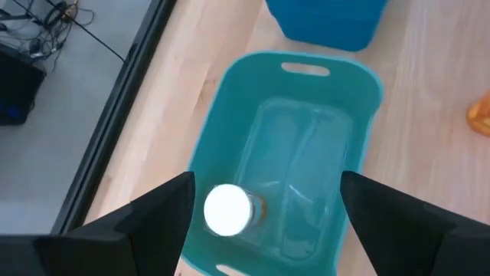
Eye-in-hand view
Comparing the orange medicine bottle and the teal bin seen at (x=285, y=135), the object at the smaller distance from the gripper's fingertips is the teal bin.
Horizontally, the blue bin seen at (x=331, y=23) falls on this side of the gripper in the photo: right
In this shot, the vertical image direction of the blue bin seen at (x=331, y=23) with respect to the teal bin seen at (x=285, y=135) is up.
